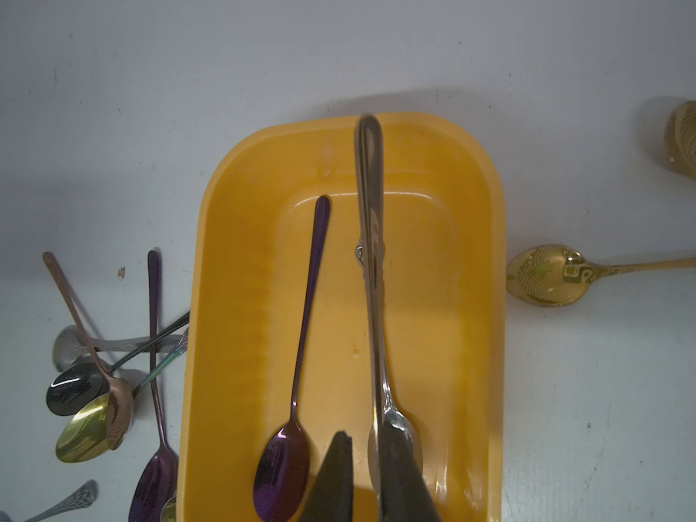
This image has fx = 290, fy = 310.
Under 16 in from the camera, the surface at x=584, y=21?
yes
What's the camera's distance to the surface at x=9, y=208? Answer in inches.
12.6 in.
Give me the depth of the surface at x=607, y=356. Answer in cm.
17.0 cm.
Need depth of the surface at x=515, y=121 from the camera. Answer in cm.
Roughly 20.0 cm from the viewpoint.
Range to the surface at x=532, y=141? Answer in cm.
Close to 19.6 cm.
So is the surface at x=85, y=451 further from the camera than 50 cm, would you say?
no
